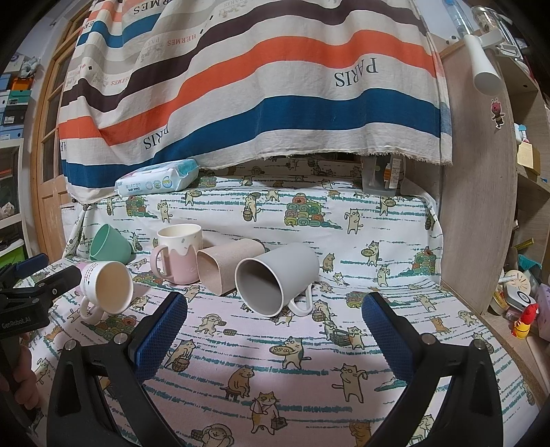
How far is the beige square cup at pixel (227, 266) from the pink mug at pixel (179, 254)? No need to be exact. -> approx. 9 centimeters
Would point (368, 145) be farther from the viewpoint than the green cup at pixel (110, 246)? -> no
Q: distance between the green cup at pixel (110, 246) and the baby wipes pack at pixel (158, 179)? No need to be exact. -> approx. 19 centimeters
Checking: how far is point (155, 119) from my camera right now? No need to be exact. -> approx. 44 centimeters
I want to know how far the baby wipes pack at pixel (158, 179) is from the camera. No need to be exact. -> approx. 40 centimeters
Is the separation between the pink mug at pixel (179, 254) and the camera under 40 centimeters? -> yes
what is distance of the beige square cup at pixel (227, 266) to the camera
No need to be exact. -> approx. 31 centimeters
